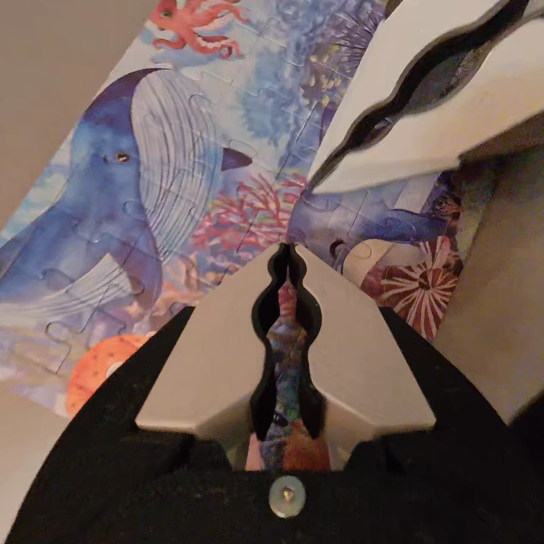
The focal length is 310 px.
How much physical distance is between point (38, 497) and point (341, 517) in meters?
0.051

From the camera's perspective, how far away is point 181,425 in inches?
2.56

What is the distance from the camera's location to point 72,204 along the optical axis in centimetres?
16.7

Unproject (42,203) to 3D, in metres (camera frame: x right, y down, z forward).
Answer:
(-0.115, -0.034, 0.168)

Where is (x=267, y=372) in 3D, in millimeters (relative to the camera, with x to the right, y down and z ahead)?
(-1, 25, 76)

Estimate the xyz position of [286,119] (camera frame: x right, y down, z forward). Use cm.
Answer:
(0.9, -8.4, 17.5)

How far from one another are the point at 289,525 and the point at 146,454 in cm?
3.0

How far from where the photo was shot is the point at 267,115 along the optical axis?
175mm

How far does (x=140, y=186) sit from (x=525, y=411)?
225mm

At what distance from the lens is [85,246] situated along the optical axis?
0.535ft

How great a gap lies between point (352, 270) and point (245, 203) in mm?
66

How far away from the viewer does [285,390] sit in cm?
14.8

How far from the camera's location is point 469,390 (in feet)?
0.225

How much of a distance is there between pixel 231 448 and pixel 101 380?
10.8cm

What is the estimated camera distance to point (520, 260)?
158 mm

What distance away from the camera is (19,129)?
0.576 ft

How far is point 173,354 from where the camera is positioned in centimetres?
8.3
